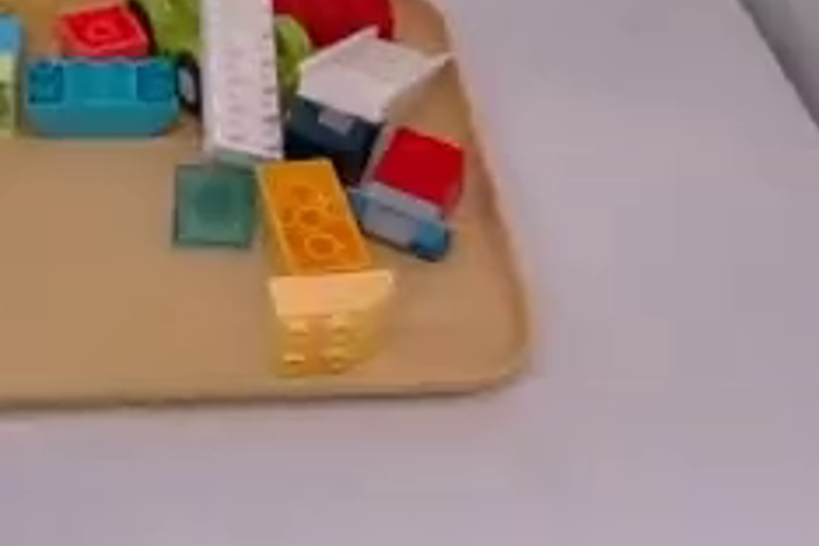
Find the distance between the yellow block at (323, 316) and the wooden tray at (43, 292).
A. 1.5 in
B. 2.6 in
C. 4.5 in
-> C
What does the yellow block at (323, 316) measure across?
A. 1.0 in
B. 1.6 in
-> B
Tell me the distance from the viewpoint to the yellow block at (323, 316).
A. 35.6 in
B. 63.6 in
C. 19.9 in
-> C
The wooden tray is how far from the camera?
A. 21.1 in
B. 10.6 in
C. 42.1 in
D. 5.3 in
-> A
